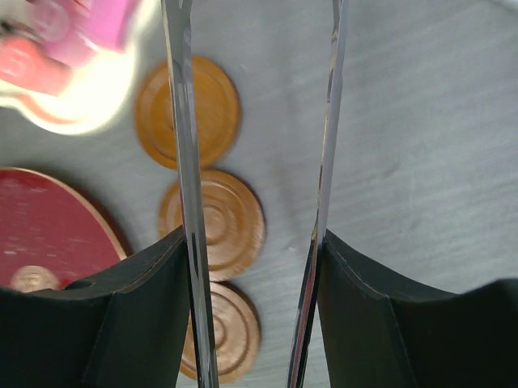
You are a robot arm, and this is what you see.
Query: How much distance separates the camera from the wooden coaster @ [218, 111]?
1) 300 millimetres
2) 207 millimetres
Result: 1
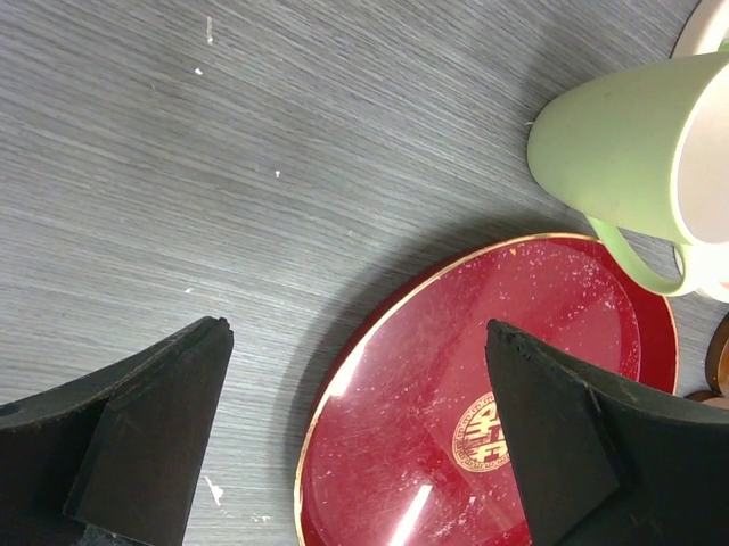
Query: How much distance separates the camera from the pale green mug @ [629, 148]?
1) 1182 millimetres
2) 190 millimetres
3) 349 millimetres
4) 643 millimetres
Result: 2
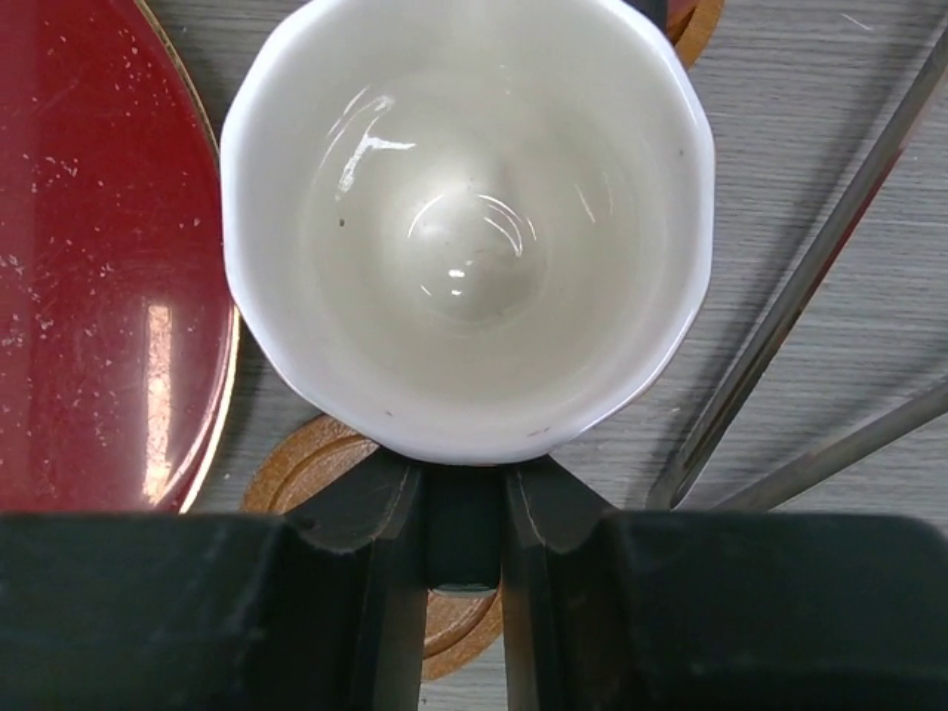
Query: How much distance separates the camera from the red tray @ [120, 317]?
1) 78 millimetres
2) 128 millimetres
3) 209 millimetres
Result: 3
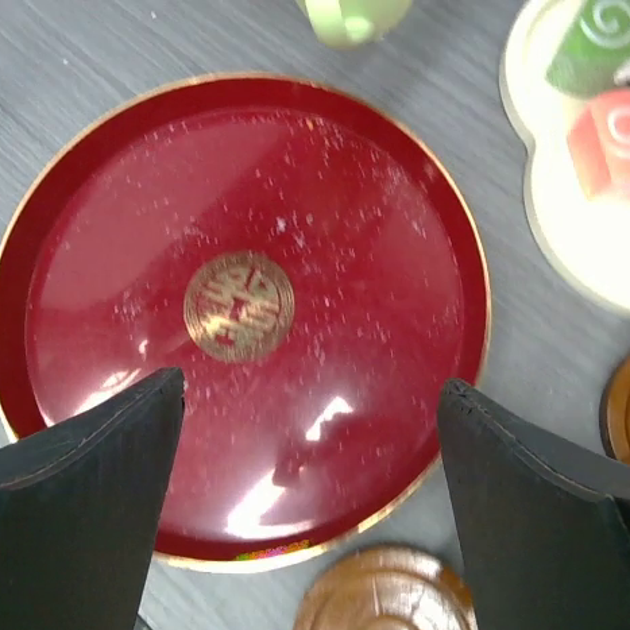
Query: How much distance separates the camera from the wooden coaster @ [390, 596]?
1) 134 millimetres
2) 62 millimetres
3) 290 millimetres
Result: 3
